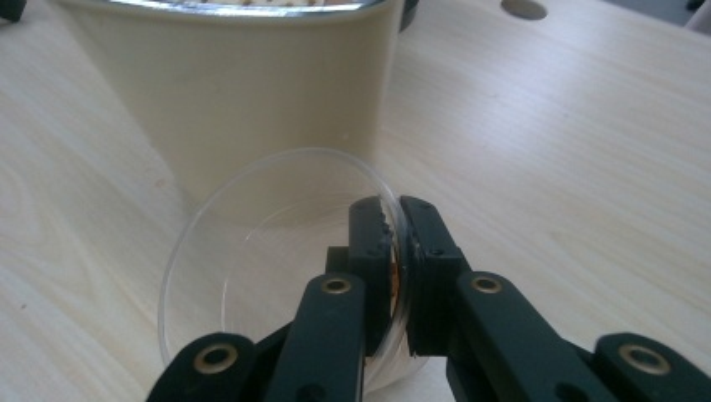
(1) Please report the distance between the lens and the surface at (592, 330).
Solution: 7.7 inches
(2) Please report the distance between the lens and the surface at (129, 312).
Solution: 7.4 inches
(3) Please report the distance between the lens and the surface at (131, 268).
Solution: 7.9 inches
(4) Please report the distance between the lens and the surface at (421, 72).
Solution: 12.4 inches
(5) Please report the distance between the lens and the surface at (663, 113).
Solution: 11.9 inches
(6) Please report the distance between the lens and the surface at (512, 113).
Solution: 11.5 inches
